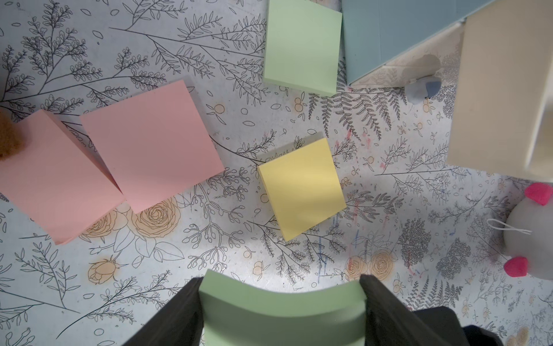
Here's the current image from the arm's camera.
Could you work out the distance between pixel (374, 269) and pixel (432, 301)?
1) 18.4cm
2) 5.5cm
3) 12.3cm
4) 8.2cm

3

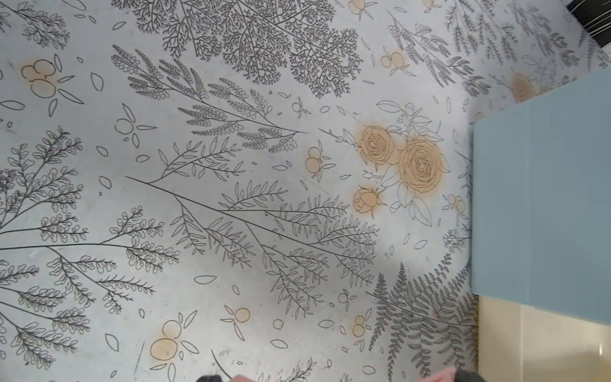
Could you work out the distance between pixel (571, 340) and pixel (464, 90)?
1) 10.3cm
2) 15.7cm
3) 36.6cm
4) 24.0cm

4

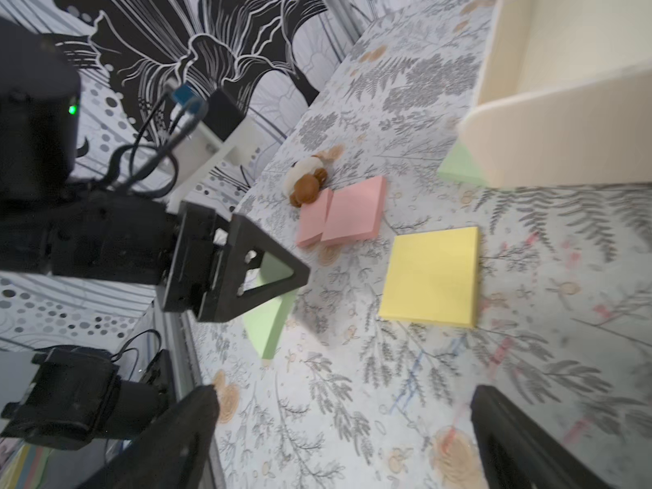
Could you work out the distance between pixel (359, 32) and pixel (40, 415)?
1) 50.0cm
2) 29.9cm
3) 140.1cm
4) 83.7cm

4

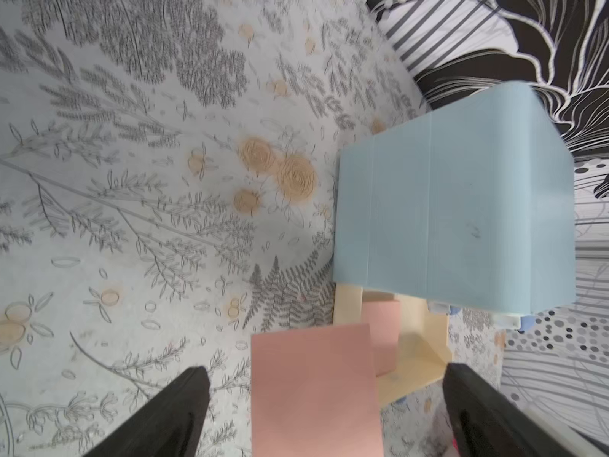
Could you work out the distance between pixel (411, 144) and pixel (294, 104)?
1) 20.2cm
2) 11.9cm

2

